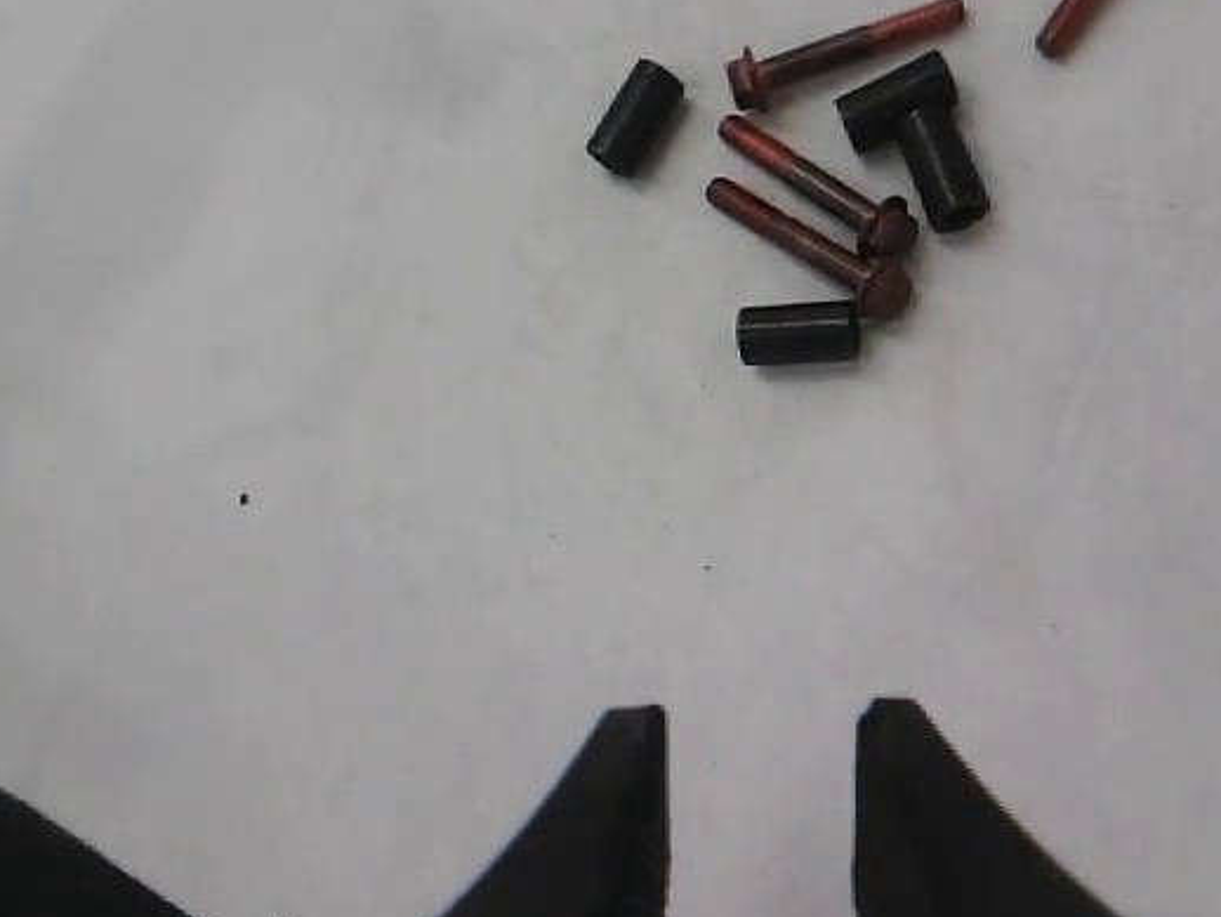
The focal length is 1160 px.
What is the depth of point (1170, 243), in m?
0.325
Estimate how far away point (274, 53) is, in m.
0.422
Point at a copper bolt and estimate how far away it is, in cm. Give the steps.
Position in the image: (753, 78)
Edge pixels: (732, 84), (959, 27)
Apparent size = sqrt((959 - 732)^2 + (84 - 27)^2) = 234 px
Physical size ≈ 7.1 cm
Depth = focal length * physical size / apparent size = 1160 * 7.1 / 234 = 35.2 cm
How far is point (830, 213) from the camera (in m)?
0.351
